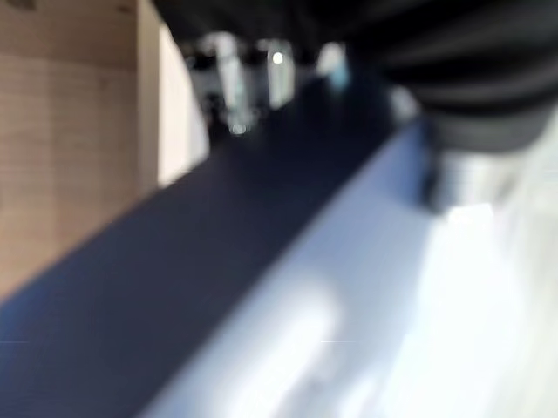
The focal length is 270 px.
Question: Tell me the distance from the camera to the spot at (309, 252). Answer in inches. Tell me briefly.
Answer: 2.0 inches or so.

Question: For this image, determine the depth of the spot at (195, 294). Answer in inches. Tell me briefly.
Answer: 1.7 inches from the camera.

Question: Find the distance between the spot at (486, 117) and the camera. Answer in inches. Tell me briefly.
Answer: Close to 2.6 inches.

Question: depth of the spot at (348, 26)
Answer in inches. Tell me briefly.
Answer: Approximately 2.4 inches.

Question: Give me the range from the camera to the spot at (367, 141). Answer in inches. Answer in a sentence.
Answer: That's 2.6 inches.

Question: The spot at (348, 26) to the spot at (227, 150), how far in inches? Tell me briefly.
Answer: 1.5 inches or so.

